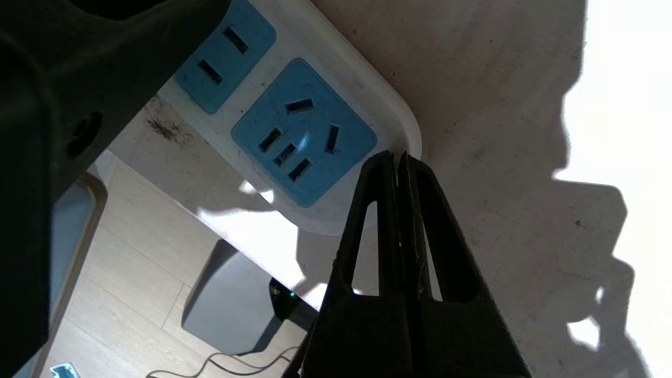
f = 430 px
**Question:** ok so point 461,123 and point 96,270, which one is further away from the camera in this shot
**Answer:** Point 96,270 is further away.

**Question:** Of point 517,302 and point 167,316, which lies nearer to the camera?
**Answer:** Point 517,302, I think.

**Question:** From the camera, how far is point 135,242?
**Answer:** Depth: 45.0 inches.

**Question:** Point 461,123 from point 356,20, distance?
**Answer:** approx 2.1 inches

